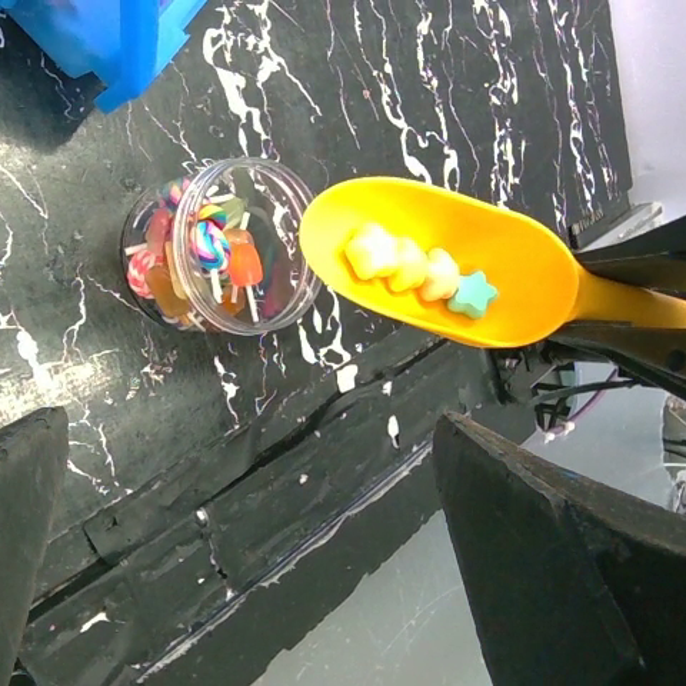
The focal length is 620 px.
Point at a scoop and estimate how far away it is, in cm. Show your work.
Location: (498, 243)
Edges: (497, 347), (539, 223)
Size in the image = √((539 - 497)² + (347 - 223)²) = 131 px
Real size ≈ 5.6 cm
Distance from the camera = focal length · real size / size in the image = 620 · 5.6 / 131 = 26.5 cm
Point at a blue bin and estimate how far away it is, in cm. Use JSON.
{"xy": [115, 39], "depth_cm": 24.5}
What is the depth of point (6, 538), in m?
0.11
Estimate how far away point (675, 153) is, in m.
0.69
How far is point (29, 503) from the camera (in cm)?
12.5
